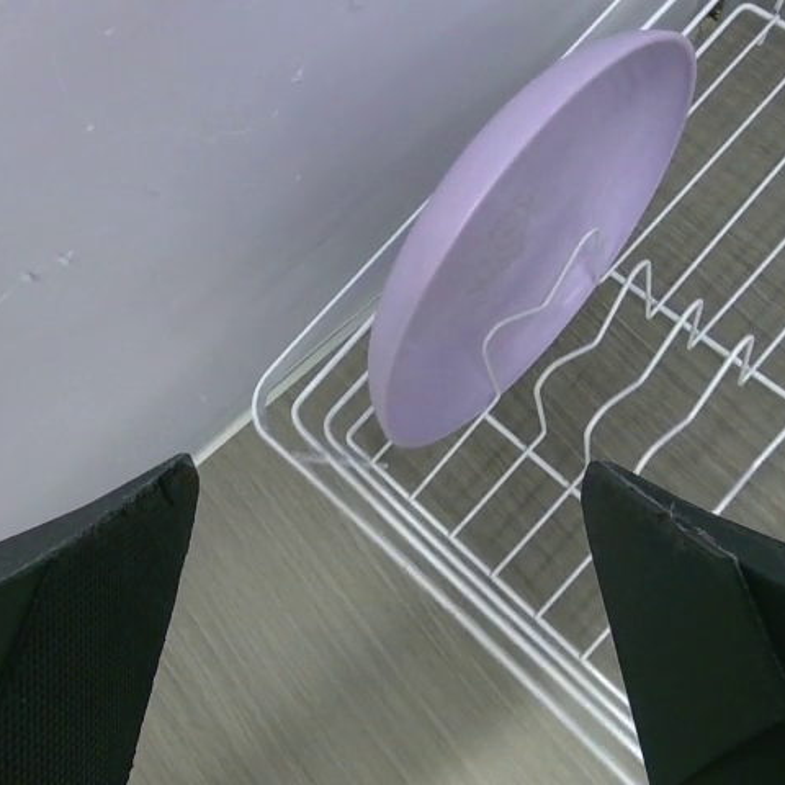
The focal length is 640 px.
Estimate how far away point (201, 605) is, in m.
0.376
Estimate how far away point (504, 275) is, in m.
0.304
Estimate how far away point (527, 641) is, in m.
0.339
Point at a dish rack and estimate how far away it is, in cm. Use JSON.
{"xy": [744, 360], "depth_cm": 34.3}
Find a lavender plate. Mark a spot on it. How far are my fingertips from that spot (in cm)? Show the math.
Where the fingertips would meet: at (395, 475), depth ≈ 14.9 cm
Lavender plate: at (569, 162), depth ≈ 27.0 cm
Forward = object depth - fingertip depth = 27.0 - 14.9 = 12.1 cm
Right of the fingertips ≈ 7.1 cm
Down from the fingertips ≈ -11.7 cm
Distance = √(forward² + right² + down²) = √(12.1² + 7.1² + (-11.7)²) = 18.3 cm
